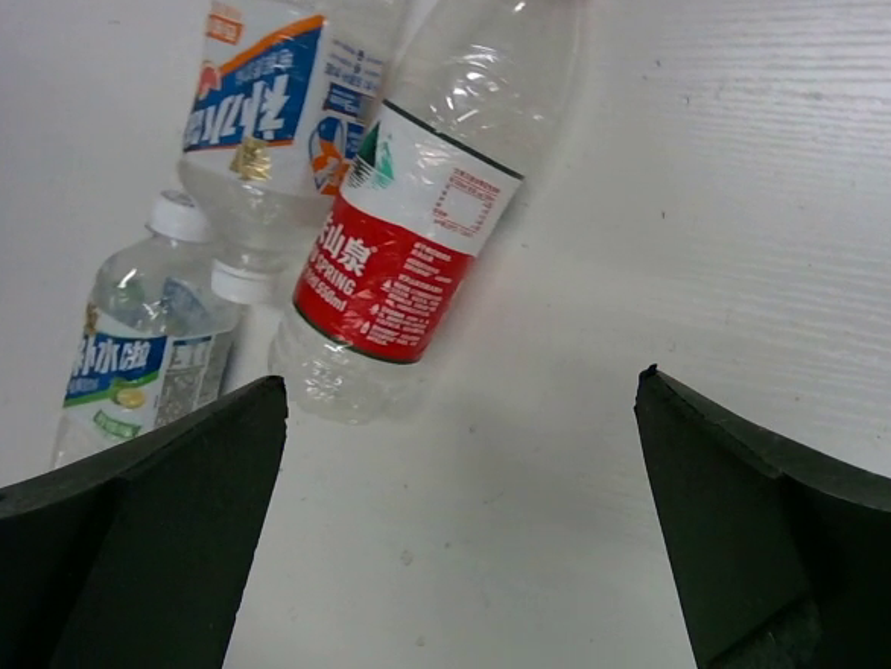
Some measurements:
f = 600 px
Relative to the gripper, the red label at (376, 288) is on the left.
The distance separating the bottle at (473, 107) from the fingertips is 4 inches.
The red label at (376, 288) lies ahead of the gripper tips, along the gripper axis, by 3 inches.
